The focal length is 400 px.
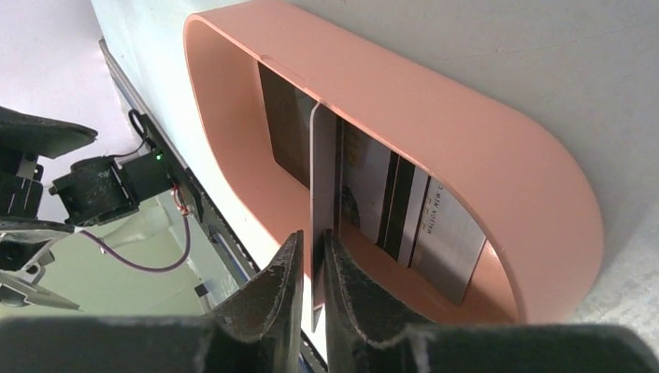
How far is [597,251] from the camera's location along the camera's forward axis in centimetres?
10.2

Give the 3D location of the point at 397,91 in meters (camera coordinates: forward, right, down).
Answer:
(0.114, 0.019, -0.027)

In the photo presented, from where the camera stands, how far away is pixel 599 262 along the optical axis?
0.10 metres

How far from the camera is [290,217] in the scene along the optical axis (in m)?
0.21

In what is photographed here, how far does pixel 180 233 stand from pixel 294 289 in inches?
37.45

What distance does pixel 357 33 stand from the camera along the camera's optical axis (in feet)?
0.51

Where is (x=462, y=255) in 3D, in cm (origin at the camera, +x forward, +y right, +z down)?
(14.9, 4.9, 2.6)

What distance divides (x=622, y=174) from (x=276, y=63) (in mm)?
100

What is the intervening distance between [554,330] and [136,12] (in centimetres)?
48.5

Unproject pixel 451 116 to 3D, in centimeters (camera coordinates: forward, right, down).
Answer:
(10.4, 3.1, -1.8)

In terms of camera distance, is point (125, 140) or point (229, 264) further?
point (125, 140)

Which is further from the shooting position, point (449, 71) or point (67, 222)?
point (67, 222)

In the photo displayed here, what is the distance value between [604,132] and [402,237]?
3.58 inches

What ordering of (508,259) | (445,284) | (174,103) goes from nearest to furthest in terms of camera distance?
(508,259)
(445,284)
(174,103)

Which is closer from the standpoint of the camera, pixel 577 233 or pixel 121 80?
pixel 577 233

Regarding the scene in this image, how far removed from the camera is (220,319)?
0.07 metres

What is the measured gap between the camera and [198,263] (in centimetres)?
87.7

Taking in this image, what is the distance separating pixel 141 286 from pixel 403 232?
1618 millimetres

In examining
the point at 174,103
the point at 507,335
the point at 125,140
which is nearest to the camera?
the point at 507,335

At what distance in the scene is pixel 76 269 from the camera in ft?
4.14

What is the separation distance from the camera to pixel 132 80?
0.62m

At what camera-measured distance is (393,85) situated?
0.12 metres

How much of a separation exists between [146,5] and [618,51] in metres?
0.40
